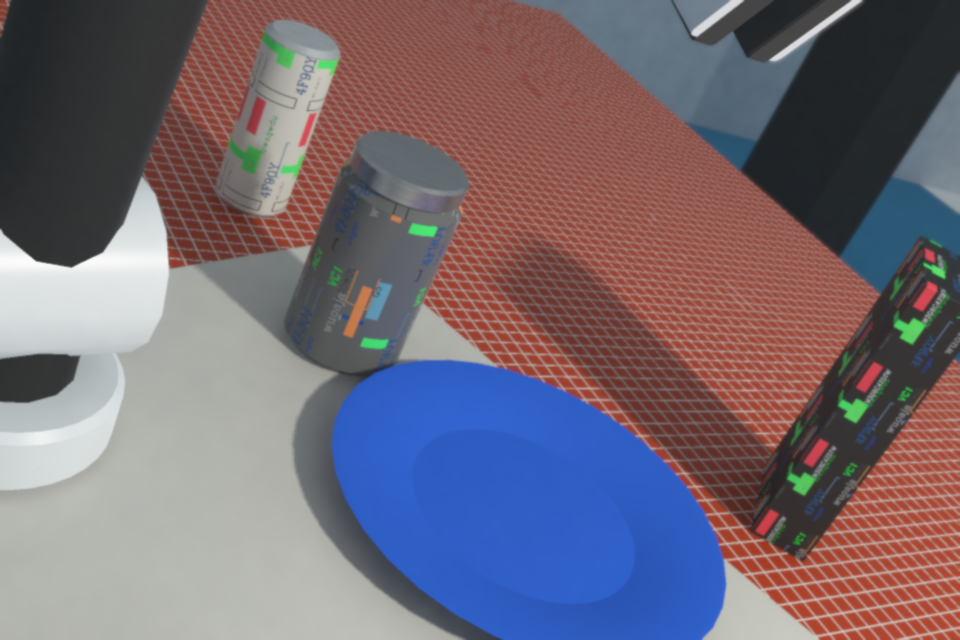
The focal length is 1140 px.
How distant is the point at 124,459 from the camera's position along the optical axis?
1.852 feet

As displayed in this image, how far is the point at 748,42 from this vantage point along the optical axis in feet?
0.762

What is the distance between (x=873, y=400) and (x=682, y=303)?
0.329m

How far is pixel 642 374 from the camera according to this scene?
85.8 centimetres

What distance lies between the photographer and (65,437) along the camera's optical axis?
515mm

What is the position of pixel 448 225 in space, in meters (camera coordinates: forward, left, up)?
(0.656, 0.018, 0.055)

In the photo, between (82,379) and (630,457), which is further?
(630,457)

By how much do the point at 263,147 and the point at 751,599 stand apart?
1.438 feet

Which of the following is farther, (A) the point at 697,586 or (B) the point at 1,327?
(A) the point at 697,586

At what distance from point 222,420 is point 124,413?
5.3 centimetres

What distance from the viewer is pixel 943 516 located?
86.1 centimetres

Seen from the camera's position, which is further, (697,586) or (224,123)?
(224,123)

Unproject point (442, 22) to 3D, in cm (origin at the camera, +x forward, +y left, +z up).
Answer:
(141.4, 4.7, 37.0)

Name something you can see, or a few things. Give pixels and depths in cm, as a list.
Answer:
- jar [375,253]: 65.0 cm
- plate [525,507]: 65.4 cm

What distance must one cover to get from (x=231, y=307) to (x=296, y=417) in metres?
0.104

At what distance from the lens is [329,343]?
682 mm

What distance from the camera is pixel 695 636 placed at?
1.962 ft

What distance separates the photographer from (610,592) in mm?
622
